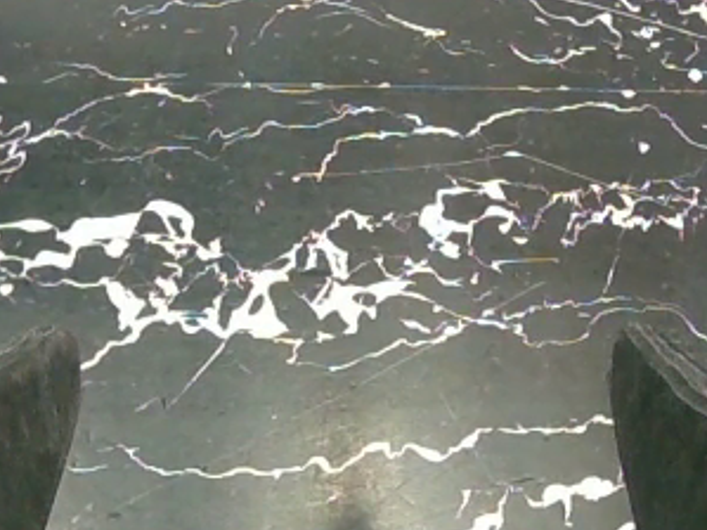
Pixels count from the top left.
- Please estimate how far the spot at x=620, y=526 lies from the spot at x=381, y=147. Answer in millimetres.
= 180
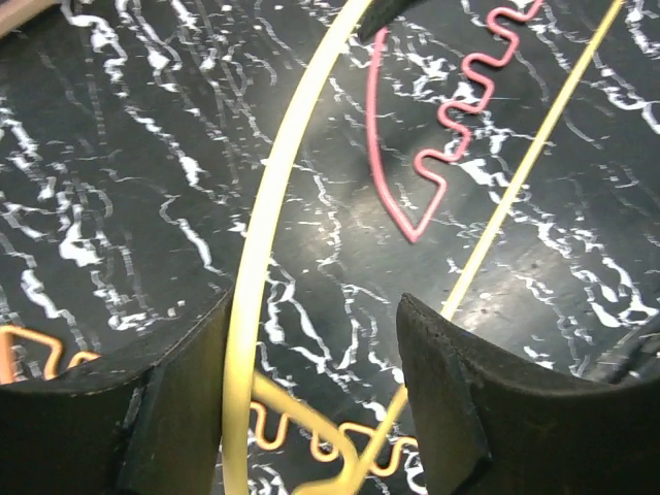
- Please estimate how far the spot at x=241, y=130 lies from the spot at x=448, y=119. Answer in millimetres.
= 181
